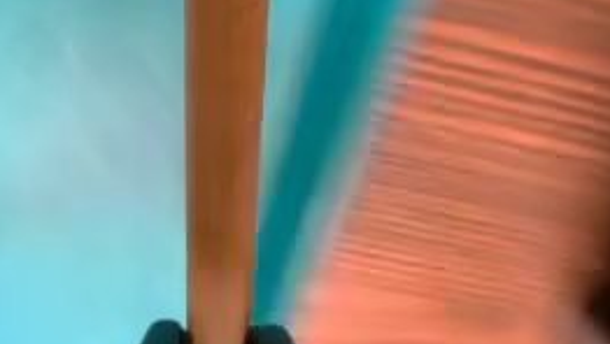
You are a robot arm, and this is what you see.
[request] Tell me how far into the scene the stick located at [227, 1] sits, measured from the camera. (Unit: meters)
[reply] 0.068 m
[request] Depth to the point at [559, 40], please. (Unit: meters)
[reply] 0.165 m
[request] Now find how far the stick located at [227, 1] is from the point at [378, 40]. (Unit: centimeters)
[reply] 9.7 cm
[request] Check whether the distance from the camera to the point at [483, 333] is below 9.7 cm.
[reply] no
